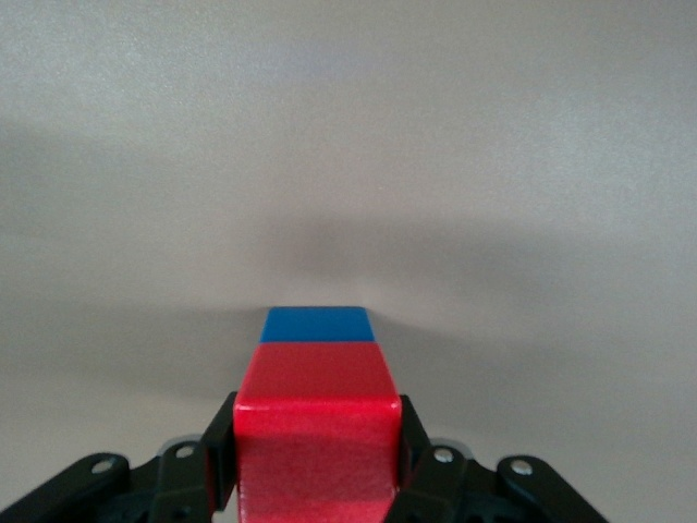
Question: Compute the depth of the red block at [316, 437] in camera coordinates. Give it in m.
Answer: It's roughly 0.127 m from the lens.

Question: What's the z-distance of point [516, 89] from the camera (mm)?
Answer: I'd say 197 mm.

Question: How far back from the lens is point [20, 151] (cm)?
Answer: Roughly 18.4 cm.

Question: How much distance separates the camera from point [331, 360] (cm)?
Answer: The camera is 15.4 cm from point [331, 360].

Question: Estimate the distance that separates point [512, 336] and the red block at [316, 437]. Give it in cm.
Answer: Around 14.0 cm, point to point.

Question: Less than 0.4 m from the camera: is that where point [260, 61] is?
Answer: Yep

